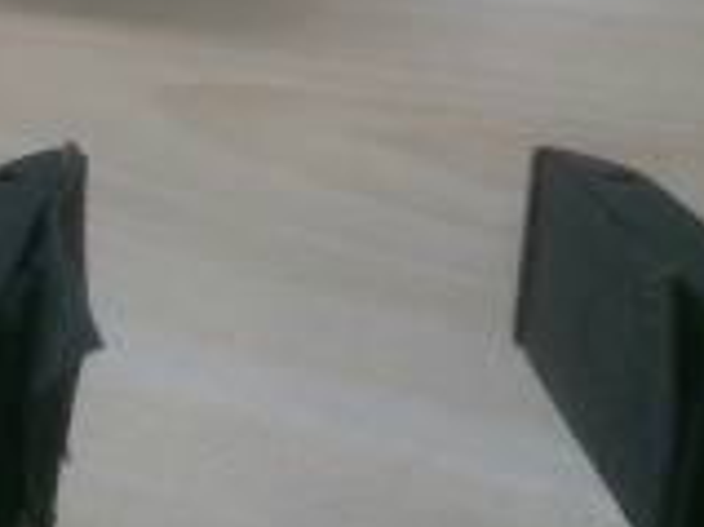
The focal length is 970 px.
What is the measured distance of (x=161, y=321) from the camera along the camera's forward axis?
0.579ft

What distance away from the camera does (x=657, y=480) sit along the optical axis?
0.276 feet

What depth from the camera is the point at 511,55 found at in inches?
7.79

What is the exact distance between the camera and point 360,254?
17.9 centimetres

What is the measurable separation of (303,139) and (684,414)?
12.4cm

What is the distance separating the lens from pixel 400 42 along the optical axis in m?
0.20

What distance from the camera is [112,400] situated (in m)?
0.17

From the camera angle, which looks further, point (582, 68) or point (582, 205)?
point (582, 68)

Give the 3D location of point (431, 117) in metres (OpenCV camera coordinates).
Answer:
(0.015, -0.029, 0.192)

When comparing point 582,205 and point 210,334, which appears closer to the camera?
point 582,205

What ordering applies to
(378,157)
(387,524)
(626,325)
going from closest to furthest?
(626,325)
(387,524)
(378,157)

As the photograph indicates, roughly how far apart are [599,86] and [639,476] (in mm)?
119

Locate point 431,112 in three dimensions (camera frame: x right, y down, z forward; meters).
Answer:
(0.015, -0.030, 0.193)

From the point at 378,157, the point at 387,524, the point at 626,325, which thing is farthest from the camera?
the point at 378,157

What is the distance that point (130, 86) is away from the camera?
0.674ft

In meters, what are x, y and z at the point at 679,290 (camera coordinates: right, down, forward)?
(0.025, 0.002, 0.080)

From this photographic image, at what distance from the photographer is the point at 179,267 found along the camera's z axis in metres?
0.18

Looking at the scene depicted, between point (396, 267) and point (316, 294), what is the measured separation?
1.5 cm

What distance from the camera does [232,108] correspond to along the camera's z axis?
19.9 cm

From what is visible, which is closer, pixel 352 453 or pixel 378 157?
pixel 352 453

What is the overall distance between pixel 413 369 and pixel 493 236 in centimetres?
2.9

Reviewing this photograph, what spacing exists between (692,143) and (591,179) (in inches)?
3.73

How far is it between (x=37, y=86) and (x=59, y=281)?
136 millimetres
